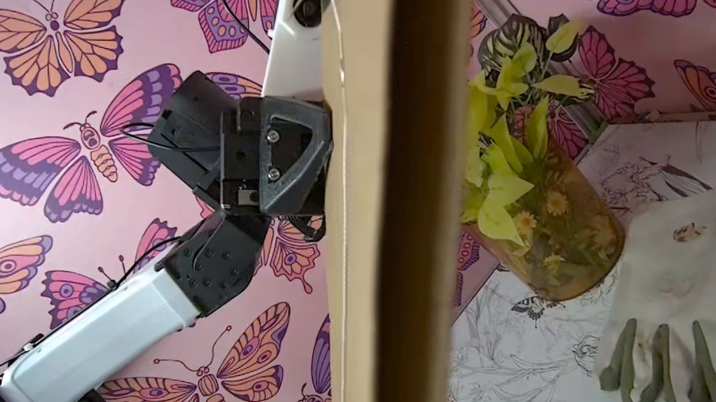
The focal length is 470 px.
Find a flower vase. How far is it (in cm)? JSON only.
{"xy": [567, 254], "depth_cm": 58.0}
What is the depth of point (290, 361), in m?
0.816
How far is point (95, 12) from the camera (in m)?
0.699
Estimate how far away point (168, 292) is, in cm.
37.8
